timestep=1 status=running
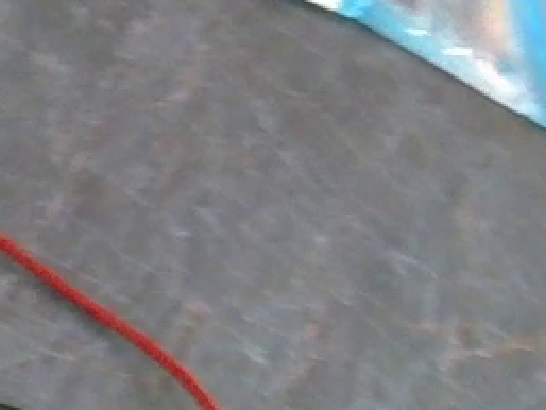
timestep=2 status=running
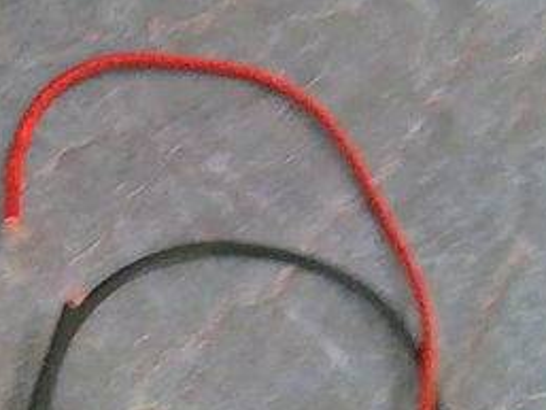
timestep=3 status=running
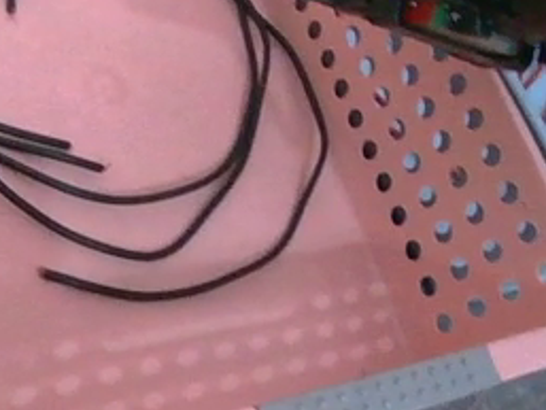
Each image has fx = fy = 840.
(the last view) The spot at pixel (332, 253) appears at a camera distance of 335 mm.
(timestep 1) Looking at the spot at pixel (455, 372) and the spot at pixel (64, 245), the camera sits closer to the spot at pixel (64, 245).
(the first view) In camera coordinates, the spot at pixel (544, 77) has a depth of 431 mm.
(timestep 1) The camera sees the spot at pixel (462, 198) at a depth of 347 mm.
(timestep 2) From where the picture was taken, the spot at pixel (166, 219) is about 197 mm away.
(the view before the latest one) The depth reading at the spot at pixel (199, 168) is 207 mm.
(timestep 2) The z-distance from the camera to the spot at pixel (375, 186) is 237 mm.
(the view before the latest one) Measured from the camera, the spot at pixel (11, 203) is 175 mm away.
